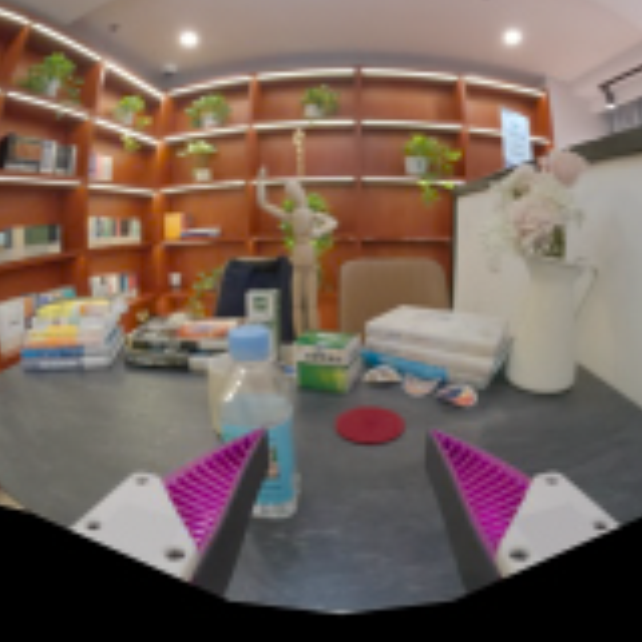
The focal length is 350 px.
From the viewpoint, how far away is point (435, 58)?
2075 mm

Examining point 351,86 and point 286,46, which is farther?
point 351,86

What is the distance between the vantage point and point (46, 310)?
59.5cm

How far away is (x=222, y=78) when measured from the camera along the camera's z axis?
89.44 inches

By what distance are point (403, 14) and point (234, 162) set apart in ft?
5.712

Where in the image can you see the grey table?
(335, 531)

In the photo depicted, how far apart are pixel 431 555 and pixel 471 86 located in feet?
9.982

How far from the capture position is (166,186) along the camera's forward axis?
2539 millimetres

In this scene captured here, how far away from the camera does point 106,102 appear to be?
1859 millimetres

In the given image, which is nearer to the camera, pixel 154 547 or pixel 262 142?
pixel 154 547

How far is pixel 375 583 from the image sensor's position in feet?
0.664

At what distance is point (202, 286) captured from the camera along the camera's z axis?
2.655 m

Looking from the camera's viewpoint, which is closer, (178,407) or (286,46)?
(178,407)

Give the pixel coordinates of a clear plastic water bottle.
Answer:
[258, 415]

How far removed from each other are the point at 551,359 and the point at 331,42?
264.4cm

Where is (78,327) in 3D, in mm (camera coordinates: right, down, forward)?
(-515, 23, 608)

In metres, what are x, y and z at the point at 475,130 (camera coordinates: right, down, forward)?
(1.177, -1.455, 2.216)

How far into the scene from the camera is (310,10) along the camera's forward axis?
157.0cm

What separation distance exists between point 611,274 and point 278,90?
280.6cm
